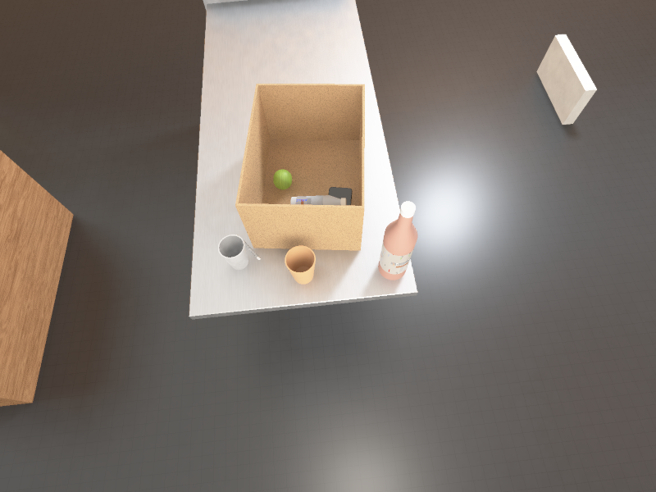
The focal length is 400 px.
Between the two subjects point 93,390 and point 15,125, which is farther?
point 15,125

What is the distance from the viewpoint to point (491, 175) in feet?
6.469

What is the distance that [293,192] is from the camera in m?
1.214

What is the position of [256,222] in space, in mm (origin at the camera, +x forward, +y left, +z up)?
(1007, 179, 58)

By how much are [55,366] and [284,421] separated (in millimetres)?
953

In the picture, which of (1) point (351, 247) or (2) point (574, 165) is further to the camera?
(2) point (574, 165)

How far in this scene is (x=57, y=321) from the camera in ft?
5.589

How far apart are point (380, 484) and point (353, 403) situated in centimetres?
27.7

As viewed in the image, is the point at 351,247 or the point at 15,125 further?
the point at 15,125

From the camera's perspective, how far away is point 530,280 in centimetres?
172.2

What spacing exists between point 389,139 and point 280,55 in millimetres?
789

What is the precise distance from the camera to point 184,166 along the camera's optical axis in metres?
2.058

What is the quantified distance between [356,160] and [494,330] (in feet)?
3.011

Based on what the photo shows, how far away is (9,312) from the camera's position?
1.488m

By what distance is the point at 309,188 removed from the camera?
1.219m

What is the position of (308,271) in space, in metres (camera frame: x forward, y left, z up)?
(0.997, 0.048, -0.064)

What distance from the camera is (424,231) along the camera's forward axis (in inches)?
72.59

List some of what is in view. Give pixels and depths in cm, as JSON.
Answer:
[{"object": "cup", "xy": [301, 263], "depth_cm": 108.9}, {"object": "bottle", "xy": [398, 243], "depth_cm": 90.6}]
